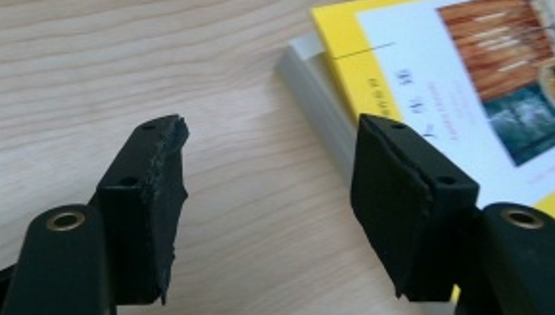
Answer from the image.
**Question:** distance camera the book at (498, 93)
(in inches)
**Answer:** The book at (498, 93) appears at a camera distance of 7.7 in.

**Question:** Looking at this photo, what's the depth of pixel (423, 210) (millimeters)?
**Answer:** Along the camera's viewing axis, pixel (423, 210) is 80 mm out.

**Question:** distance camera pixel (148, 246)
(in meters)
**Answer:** The depth of pixel (148, 246) is 0.077 m.

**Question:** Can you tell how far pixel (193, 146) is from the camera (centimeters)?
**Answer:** Pixel (193, 146) lies at roughly 16.2 cm from the camera.

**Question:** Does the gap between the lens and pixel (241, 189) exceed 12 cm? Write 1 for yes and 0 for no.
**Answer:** 1

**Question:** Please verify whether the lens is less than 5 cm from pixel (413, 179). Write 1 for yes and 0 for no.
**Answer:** 0

